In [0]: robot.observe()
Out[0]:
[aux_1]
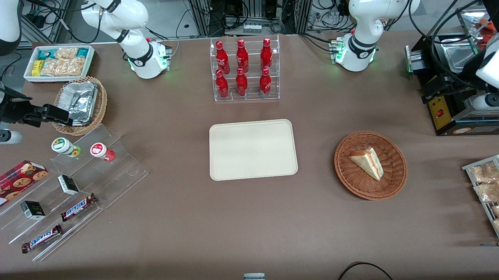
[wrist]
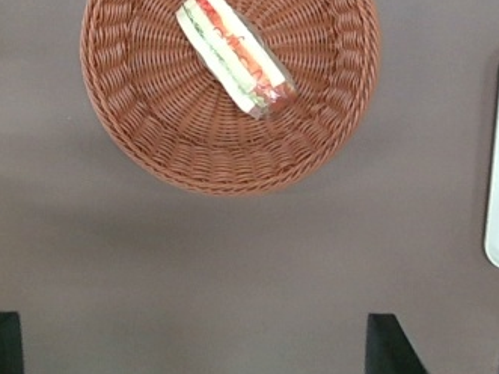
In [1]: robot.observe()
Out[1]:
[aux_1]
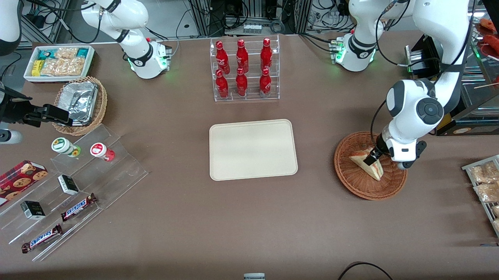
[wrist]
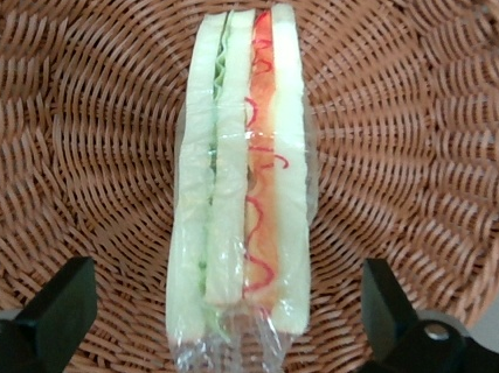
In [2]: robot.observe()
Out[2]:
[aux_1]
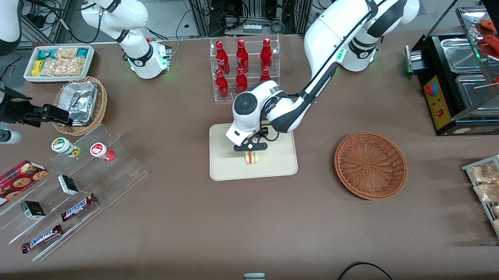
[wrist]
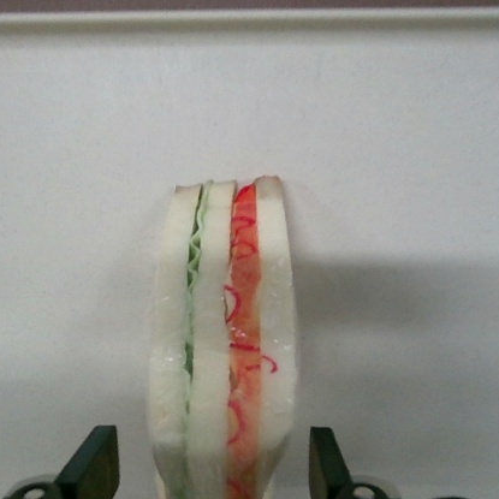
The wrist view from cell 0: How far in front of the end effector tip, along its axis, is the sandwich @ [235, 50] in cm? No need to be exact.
38
